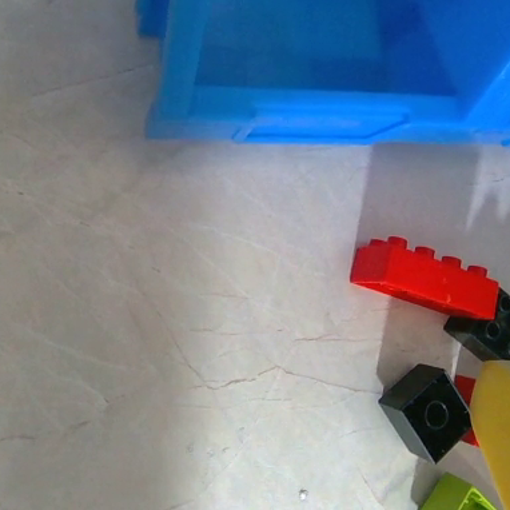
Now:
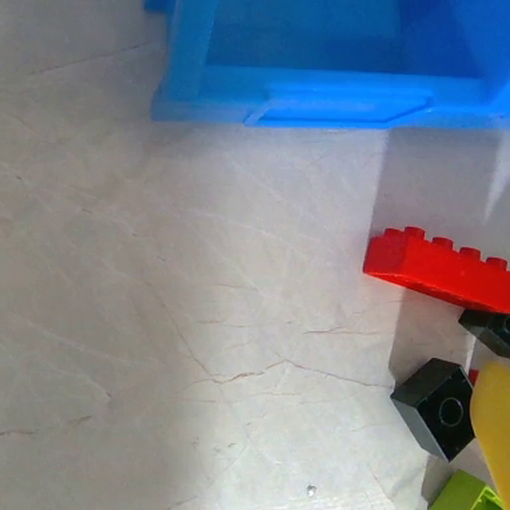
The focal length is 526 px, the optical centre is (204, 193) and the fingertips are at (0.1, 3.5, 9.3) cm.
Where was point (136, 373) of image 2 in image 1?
[133, 379]
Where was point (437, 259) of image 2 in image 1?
[420, 267]
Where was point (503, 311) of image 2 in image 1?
[485, 317]
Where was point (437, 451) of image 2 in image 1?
[424, 454]
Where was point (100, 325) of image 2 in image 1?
[98, 333]
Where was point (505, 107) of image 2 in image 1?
[478, 122]
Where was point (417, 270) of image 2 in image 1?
[400, 278]
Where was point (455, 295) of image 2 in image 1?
[439, 302]
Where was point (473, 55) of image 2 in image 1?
[447, 74]
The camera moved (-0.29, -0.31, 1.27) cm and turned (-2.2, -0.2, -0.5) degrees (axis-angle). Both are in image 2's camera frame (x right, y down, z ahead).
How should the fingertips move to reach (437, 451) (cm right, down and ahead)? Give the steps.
Same point in image 1: (424, 454)
Lens distortion: small
Without the rotation = (424, 454) rotated by (2.2, 0.2, 0.5) degrees = (420, 432)
Disparity in y = 432 - 451 = -19 px
Pixels from centre = 432 - 193 = 239 px
Depth = (focal length * move down - pixels from centre * move ahead) / disparity = (526 * (-0.31) - 239 * 1.27) / (-19) = (-163.06 - 303.53) / (-19) = -466.59 / (-19) = 24.6 cm
Right of the camera ~ 11.0 cm
Down from the camera ~ 12.2 cm
From the fingertips = (right, down, depth) - fingertips = (11.0, 12.2, 24.6) - (0.1, 3.5, 9.3) = (10.9, 8.7, 15.3) cm
If I closed now, would that point be between the fingertips? no
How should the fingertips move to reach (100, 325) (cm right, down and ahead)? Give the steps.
Same point in image 1: (98, 333)
Lens distortion: small
Without the rotation = (98, 333) rotated by (2.2, 0.2, 0.5) degrees = (100, 311)
Disparity in y = 311 - 325 = -14 px
Pixels from centre = 311 - 193 = 118 px
Depth = (focal length * move down - pixels from centre * move ahead) / disparity = (526 * (-0.31) - 118 * 1.27) / (-14) = (-163.06 - 149.86) / (-14) = -312.92 / (-14) = 22.4 cm
Right of the camera = (x - centre x) * depth / focal length = (100 - 204) * 22.4 / 526 = -4.4 cm
Down from the camera = (y - centre y) * depth / focal length = (325 - 193) * 22.4 / 526 = 5.6 cm
From the fingertips = (right, down, depth) - fingertips = (-4.4, 5.6, 22.4) - (0.1, 3.5, 9.3) = (-4.5, 2.1, 13.1) cm
If I closed now, would that point be between the fingertips? no
